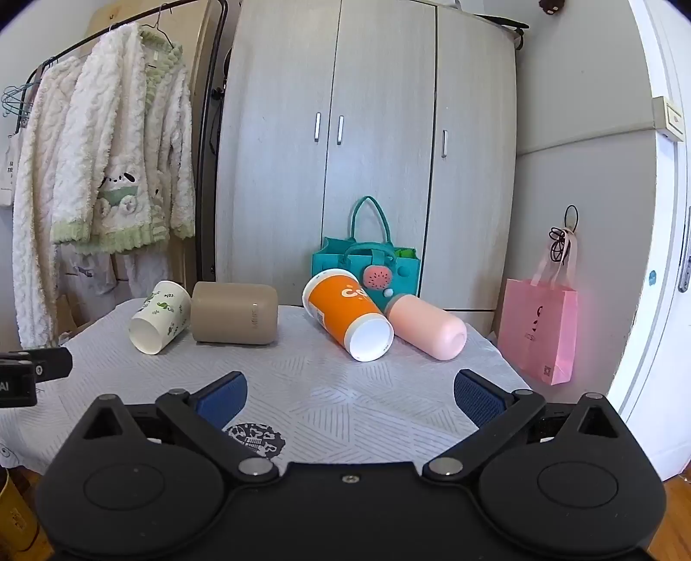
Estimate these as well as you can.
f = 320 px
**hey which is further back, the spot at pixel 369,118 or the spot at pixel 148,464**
The spot at pixel 369,118.

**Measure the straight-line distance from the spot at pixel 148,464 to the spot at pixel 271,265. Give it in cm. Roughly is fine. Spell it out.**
One hundred one centimetres.

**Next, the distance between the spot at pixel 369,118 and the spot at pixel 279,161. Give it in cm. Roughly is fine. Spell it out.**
Thirty-two centimetres.

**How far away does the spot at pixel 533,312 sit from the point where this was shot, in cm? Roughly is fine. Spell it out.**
Eighty-six centimetres.

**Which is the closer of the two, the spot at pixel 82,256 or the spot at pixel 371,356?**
The spot at pixel 371,356.

